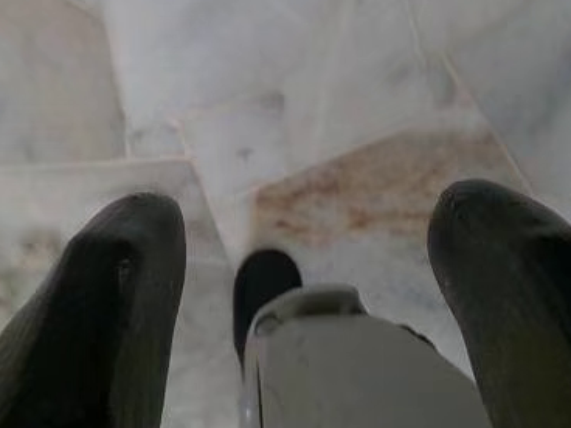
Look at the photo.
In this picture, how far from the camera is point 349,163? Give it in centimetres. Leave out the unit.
66.7
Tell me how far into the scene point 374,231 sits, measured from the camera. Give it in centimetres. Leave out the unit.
67.0
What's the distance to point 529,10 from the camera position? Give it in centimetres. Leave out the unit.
68.5
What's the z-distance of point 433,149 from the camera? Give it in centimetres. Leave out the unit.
67.5
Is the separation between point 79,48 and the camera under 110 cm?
yep
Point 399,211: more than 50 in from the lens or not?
nope
